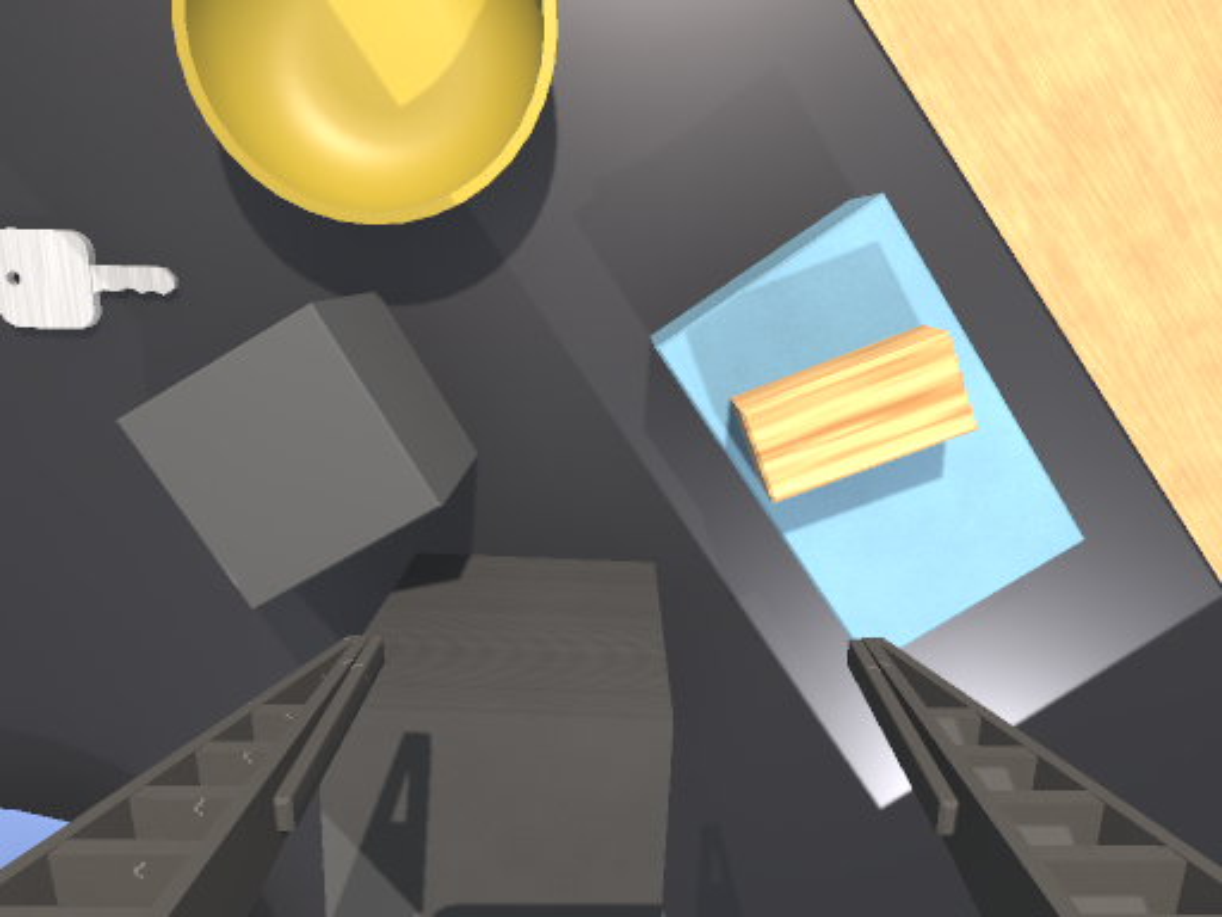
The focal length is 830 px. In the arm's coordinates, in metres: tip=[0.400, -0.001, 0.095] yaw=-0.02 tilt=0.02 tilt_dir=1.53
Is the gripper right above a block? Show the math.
Block: at (507, 746)
Going straight down, the gripper lands at: (615, 446)
Offset right in the image ≈ -0.021 m
Offset up in the image ≈ -0.041 m
Image right, in the arm's axes = (cos(yaw), sin(yaw)) = (cos(-0.02), sin(-0.02)) = (1.000, -0.020)
Image up, in the arm's axes = (-sin(yaw), cos(yaw)) = (0.020, 1.000)
Move = offset right · image right + offset up · image up = -0.021 · (1.000, -0.020) + (-0.041) · (0.020, 1.000) = (-0.022, -0.041) m
Goal = tip + move = (0.400, -0.001) + (-0.022, -0.041) = (0.378, -0.042) m
Distance to move = √((-0.022)² + (-0.041)²) = 0.047 m
Lined up (within 0.02 m)? 0.047 ≥ 0.02, so no
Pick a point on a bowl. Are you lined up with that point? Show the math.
Bowl: at (368, 96)
Going straight down, the gripper lands at: (615, 446)
Offset right in the image ≈ -0.065 m
Offset up in the image ≈ 0.094 m
Image right, in the arm's axes = (cos(yaw), sin(yaw)) = (cos(-0.02), sin(-0.02)) = (1.000, -0.020)
Image up, in the arm's axes = (-sin(yaw), cos(yaw)) = (0.020, 1.000)
Move = offset right · image right + offset up · image up = -0.065 · (1.000, -0.020) + 0.094 · (0.020, 1.000) = (-0.063, 0.095) m
Goal = tip + move = (0.400, -0.001) + (-0.063, 0.095) = (0.337, 0.094) m
Distance to move = √((-0.063)² + 0.095²) = 0.114 m
Lined up (within 0.02 m)? 0.114 ≥ 0.02, so no
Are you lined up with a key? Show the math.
Key: at (63, 278)
Going straight down, the gripper lands at: (615, 446)
Offset right in the image ≈ -0.152 m
Offset up in the image ≈ 0.048 m
Image right, in the arm's axes = (cos(yaw), sin(yaw)) = (cos(-0.02), sin(-0.02)) = (1.000, -0.020)
Image up, in the arm's axes = (-sin(yaw), cos(yaw)) = (0.020, 1.000)
Move = offset right · image right + offset up · image up = -0.152 · (1.000, -0.020) + 0.048 · (0.020, 1.000) = (-0.151, 0.051) m
Goal = tip + move = (0.400, -0.001) + (-0.151, 0.051) = (0.249, 0.050) m
Distance to move = √((-0.151)² + 0.051²) = 0.159 m
Lined up (within 0.02 m)? 0.159 ≥ 0.02, so no
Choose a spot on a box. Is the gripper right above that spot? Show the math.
Box: at (903, 512)
Going straight down, the gripper lands at: (615, 446)
Offset right in the image ≈ 0.074 m
Offset up in the image ≈ -0.010 m
Image right, in the arm's axes = (cos(yaw), sin(yaw)) = (cos(-0.02), sin(-0.02)) = (1.000, -0.020)
Image up, in the arm's axes = (-sin(yaw), cos(yaw)) = (0.020, 1.000)
Move = offset right · image right + offset up · image up = 0.074 · (1.000, -0.020) + (-0.010) · (0.020, 1.000) = (0.074, -0.011) m
Goal = tip + move = (0.400, -0.001) + (0.074, -0.011) = (0.474, -0.012) m
Distance to move = √(0.074² + (-0.011)²) = 0.075 m
Lined up (within 0.02 m)? 0.075 ≥ 0.02, so no
